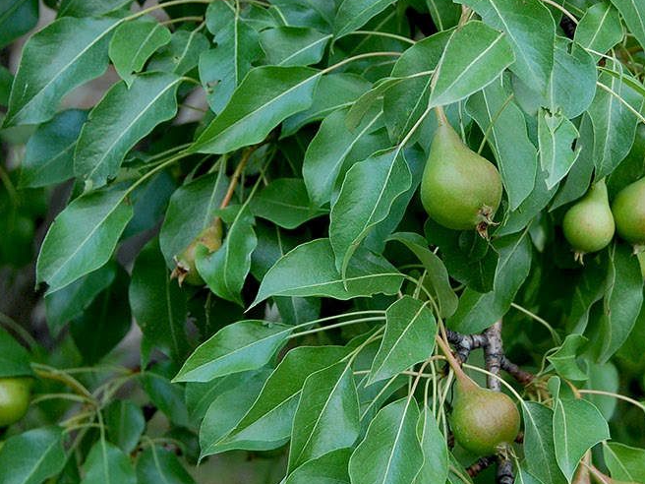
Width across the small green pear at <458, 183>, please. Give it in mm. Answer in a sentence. The width across the small green pear at <458, 183> works out to 34 mm.
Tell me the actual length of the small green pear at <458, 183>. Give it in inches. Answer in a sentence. The real-world length of the small green pear at <458, 183> comes to approximately 2.2 in.
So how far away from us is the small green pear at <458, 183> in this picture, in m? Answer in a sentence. From the lens, the small green pear at <458, 183> is about 0.773 m away.
